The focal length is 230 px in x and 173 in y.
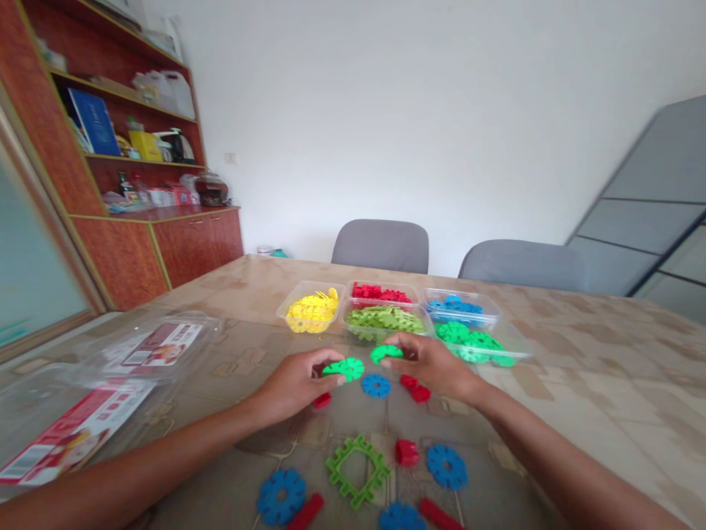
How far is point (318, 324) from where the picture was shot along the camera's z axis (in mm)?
437

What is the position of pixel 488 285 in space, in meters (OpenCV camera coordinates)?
(0.420, 0.085, 0.717)

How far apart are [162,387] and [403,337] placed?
31.9 cm

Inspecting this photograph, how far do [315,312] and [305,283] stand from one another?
117mm

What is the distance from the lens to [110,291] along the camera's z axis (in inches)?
53.50

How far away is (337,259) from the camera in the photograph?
3.301 feet

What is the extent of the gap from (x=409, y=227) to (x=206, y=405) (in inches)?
36.28

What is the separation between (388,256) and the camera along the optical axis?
3.231ft

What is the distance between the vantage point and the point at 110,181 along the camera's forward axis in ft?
4.190

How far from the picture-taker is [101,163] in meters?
1.216

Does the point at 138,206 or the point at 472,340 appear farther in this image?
the point at 138,206

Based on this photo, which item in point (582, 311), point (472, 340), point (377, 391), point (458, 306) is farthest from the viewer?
point (582, 311)

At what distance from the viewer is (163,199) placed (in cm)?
147.8

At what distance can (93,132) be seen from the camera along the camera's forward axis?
0.960 meters

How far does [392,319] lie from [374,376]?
0.394 ft

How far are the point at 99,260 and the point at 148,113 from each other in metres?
1.095

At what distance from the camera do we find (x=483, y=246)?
0.771 m

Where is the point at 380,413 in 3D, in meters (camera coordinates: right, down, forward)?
(0.035, 0.249, 0.297)

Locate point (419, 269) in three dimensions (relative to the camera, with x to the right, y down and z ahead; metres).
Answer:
(0.282, 0.024, 0.984)

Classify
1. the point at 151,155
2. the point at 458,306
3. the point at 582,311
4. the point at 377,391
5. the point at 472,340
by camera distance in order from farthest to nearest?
the point at 151,155 → the point at 582,311 → the point at 458,306 → the point at 472,340 → the point at 377,391

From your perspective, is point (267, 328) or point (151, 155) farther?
point (151, 155)

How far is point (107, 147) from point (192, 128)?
60.6 cm
